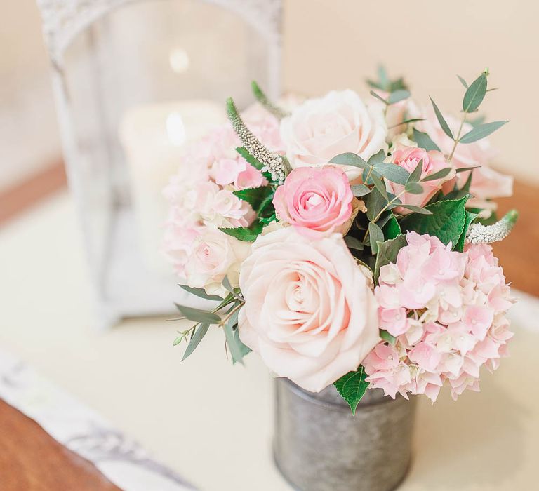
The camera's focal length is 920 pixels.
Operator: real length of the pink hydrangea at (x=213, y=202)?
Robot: ~128 mm
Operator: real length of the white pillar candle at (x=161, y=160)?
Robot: ~158 mm
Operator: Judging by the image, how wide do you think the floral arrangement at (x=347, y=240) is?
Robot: ~221 mm
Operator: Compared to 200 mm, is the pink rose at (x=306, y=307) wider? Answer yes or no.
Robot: no
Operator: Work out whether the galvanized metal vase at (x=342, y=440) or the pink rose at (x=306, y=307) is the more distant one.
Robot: the galvanized metal vase
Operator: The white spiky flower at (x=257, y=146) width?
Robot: ~10 mm
